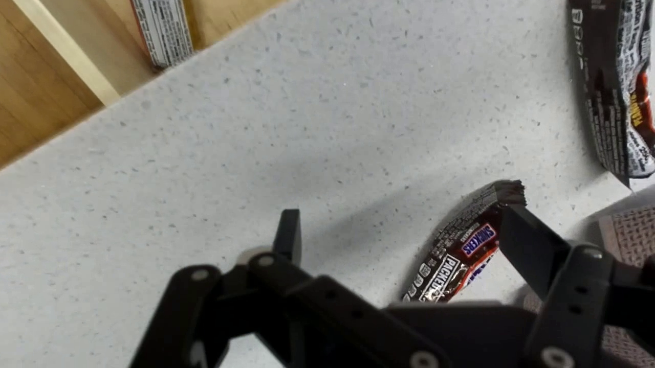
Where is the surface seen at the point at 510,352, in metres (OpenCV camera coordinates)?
(0.038, 0.037, 0.079)

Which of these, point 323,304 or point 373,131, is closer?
point 323,304

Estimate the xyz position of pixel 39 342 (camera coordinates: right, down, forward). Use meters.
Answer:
(-0.197, 0.110, 0.252)

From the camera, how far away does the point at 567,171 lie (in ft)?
0.81

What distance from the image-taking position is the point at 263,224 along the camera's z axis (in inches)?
9.20

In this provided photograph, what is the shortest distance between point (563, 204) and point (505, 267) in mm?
62

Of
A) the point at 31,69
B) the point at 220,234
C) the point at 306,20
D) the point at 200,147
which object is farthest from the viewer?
the point at 31,69

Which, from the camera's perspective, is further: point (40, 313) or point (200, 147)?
point (40, 313)

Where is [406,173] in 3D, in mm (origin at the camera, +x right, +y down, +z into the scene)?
(46, -4, 231)

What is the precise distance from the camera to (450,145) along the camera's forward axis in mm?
226

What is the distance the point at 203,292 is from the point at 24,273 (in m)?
0.20

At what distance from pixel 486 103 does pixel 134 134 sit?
19.6 cm

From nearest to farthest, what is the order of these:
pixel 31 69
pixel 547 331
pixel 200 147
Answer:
pixel 547 331 → pixel 200 147 → pixel 31 69

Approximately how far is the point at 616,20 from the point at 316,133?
154 millimetres

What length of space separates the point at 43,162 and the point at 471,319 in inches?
8.58

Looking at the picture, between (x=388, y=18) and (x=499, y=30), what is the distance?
6.2 cm

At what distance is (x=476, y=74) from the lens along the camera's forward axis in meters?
0.21

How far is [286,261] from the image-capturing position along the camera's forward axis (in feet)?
0.37

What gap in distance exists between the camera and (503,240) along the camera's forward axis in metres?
0.16

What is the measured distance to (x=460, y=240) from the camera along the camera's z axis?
0.24 meters

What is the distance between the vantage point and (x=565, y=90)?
219 mm

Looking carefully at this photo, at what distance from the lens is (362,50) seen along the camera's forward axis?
193mm

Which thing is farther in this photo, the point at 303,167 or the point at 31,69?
the point at 31,69
